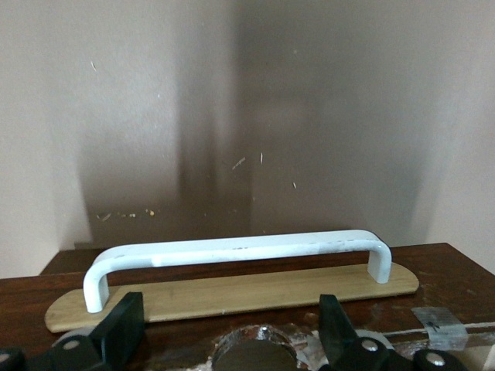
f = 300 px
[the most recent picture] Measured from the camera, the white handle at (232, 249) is 16.1 cm away.
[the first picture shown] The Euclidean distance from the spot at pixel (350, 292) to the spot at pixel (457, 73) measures 26.0 cm.
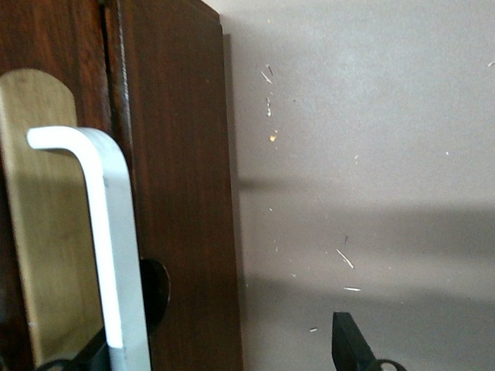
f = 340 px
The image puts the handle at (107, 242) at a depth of 11.1 cm.
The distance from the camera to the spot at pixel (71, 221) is 13.1 cm.
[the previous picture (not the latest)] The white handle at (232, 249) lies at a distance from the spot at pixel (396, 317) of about 10.3 cm.
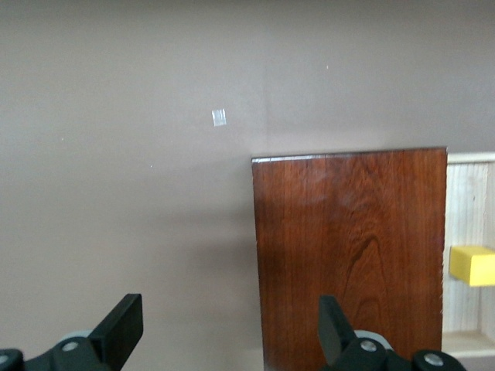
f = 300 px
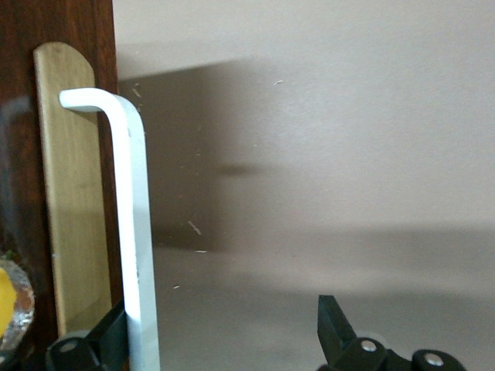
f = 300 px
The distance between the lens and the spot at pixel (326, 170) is 24.1 cm.
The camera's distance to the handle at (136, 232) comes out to 12.0 cm.
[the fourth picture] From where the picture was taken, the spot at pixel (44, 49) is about 12.4 cm away.
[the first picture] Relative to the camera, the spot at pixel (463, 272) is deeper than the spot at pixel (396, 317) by 4.1 cm.
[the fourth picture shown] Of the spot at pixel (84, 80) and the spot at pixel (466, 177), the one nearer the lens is the spot at pixel (84, 80).
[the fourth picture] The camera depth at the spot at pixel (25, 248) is 12.0 cm.
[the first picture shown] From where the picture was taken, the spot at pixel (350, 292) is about 18.1 cm away.
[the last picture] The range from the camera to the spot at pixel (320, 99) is 23.8 cm.
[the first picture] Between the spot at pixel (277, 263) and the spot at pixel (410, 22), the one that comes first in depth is the spot at pixel (277, 263).
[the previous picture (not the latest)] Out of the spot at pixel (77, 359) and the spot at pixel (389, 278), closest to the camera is the spot at pixel (77, 359).
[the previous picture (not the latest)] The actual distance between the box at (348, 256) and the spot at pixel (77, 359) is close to 36.2 cm.
